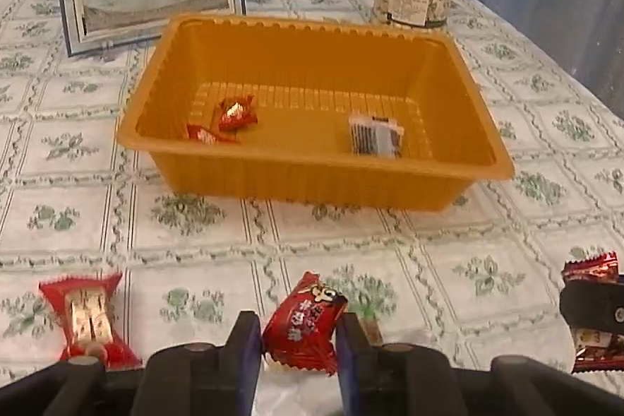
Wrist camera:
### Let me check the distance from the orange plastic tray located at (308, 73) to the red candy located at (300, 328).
0.385 metres

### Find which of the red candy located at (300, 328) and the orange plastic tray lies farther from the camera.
the orange plastic tray

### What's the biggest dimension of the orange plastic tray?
0.272 metres

